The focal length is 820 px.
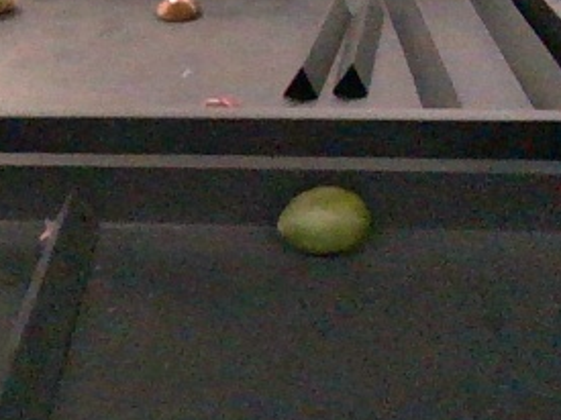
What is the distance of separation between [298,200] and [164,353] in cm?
22.7

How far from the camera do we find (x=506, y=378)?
699mm

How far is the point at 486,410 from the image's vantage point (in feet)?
2.182

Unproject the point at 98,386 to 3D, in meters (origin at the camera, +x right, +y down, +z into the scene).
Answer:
(-0.152, 0.148, 0.664)

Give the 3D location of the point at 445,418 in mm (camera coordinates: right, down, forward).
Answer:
(129, 166, 656)

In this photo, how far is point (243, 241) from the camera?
0.856m

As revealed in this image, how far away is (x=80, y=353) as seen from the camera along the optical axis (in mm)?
696

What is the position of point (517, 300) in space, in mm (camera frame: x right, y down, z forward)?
(218, 86, 787)

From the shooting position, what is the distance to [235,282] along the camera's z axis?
792mm

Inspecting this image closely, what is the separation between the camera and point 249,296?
30.47 inches

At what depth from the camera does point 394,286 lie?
79.9 cm

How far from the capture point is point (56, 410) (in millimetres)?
638

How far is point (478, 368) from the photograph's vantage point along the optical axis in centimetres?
70.9
